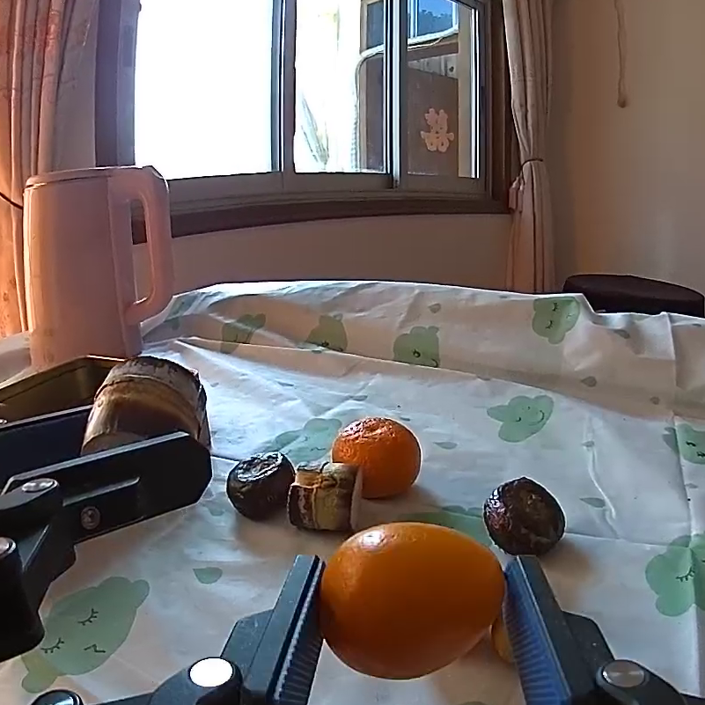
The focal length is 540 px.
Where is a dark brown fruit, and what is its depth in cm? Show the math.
Pixel: (525, 519)
Endpoints: (494, 490), (552, 548)
Span in pixels = sqrt((552 - 494)^2 + (548 - 490)^2) = 82 px
Actual span ≈ 3.7 cm
Depth = focal length * actual span / span in pixels = 540 * 3.7 / 82 = 24.4 cm
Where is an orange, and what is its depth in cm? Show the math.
Pixel: (413, 594)
Endpoints: (320, 600), (502, 600)
Span in pixels = 502 - 320 = 182 px
Actual span ≈ 3.6 cm
Depth = focal length * actual span / span in pixels = 540 * 3.6 / 182 = 10.7 cm
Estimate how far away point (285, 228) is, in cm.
148.3
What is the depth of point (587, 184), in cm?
233.5
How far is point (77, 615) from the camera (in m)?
0.184
